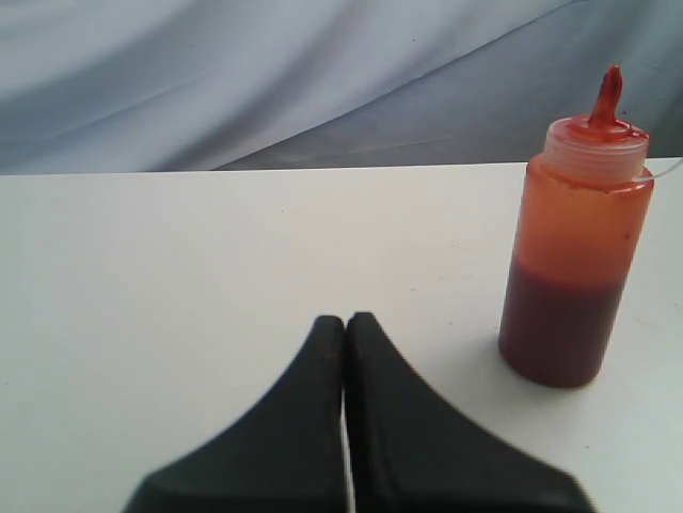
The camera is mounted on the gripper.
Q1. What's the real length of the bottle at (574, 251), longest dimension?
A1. approx. 0.205 metres

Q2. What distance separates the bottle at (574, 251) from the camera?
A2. approx. 0.311 metres

